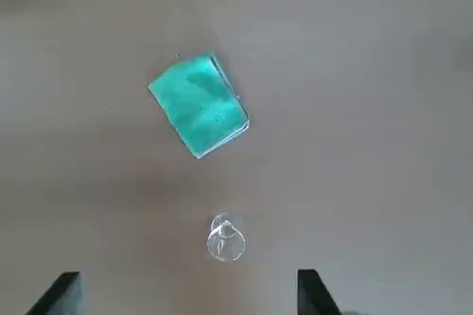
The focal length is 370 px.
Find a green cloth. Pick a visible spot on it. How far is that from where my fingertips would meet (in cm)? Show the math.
Where the fingertips would meet: at (193, 272), depth ~ 15.6 cm
Green cloth: at (198, 99), depth ~ 58.9 cm
Ahead = object depth - fingertip depth = 58.9 - 15.6 = 43.3 cm
Right of the fingertips ~ -1.5 cm
Down from the fingertips ~ -12.6 cm
Total distance = sqrt(ahead**2 + right**2 + down**2) = sqrt(43.3**2 + (-1.5)**2 + (-12.6)**2) = 45.1 cm
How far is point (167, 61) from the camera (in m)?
0.60
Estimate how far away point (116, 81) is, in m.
0.60
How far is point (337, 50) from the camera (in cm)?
58.5
